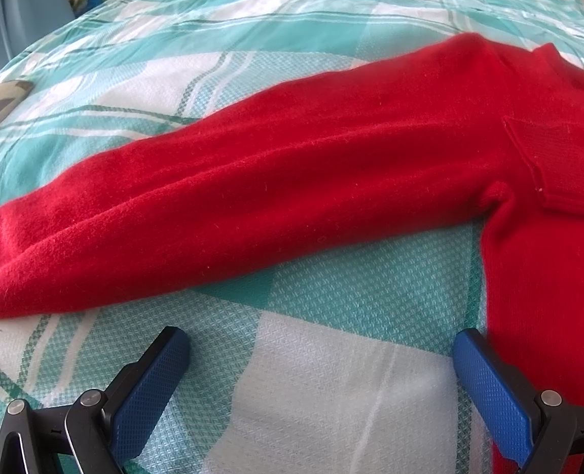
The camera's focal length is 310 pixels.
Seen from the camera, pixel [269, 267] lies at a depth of 10.9cm.
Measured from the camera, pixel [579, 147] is 11.8cm away.
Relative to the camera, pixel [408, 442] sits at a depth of 7.2cm.
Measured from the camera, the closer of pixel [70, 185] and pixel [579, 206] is pixel [579, 206].
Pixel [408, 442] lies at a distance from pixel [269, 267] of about 7.4cm.
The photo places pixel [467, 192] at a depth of 10.6cm.
